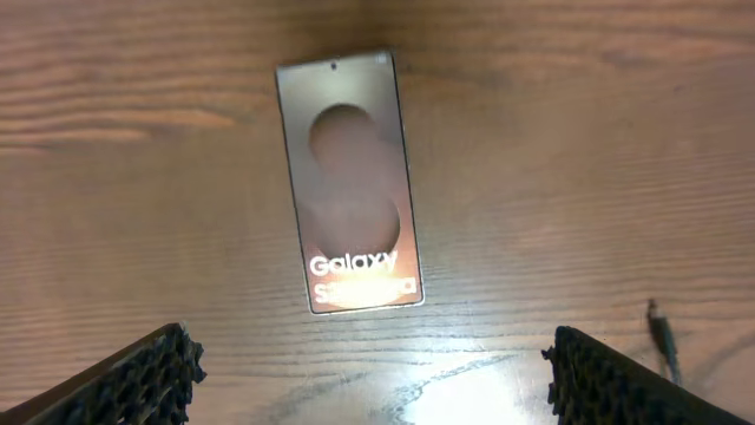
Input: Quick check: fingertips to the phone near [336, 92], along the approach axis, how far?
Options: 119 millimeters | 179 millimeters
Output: 179 millimeters
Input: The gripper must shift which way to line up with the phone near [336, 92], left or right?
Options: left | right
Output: left
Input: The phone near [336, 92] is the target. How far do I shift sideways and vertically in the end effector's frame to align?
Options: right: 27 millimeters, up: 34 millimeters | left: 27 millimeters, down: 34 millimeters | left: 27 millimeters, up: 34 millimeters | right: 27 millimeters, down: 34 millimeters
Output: left: 27 millimeters, up: 34 millimeters
